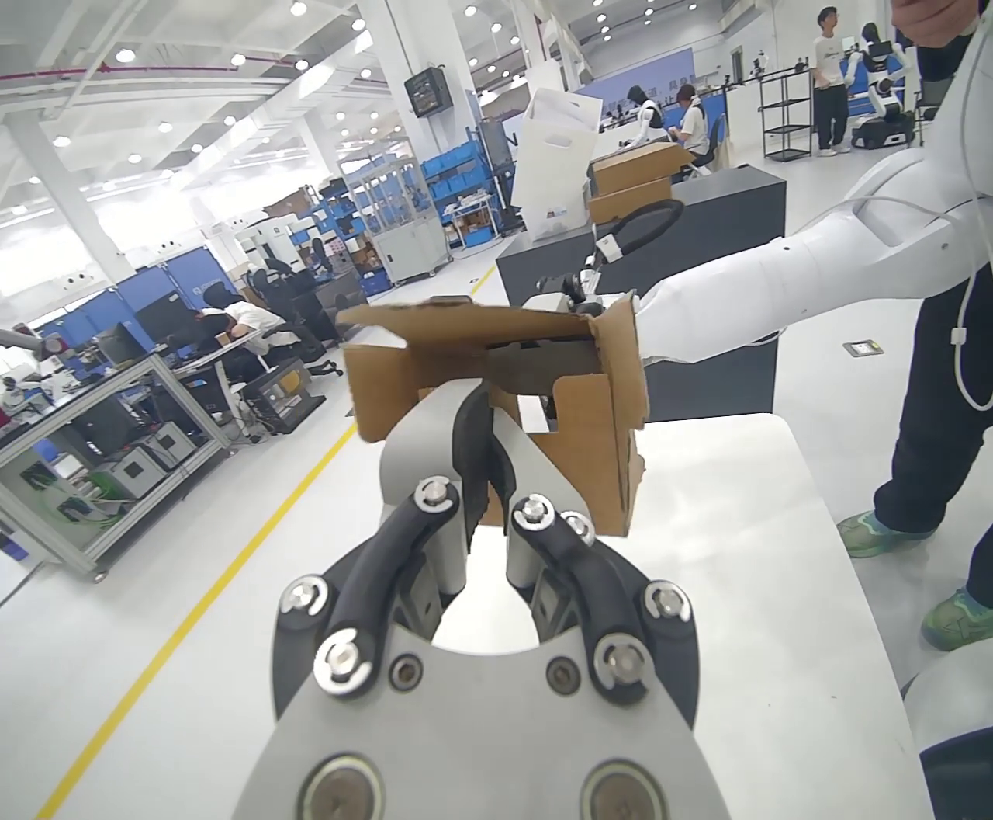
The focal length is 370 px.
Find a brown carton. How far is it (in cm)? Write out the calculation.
Pixel: (625, 169)
Endpoints: (594, 178), (688, 152)
Apparent size = sqrt((688 - 594)^2 + (178 - 152)^2) = 98 px
Actual size ≈ 23.4 cm
Distance from the camera = focal length * actual size / apparent size = 370 * 23.4 / 98 = 88.3 cm
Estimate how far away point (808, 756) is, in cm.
26.7
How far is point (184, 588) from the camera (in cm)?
175.8
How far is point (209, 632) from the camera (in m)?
1.476
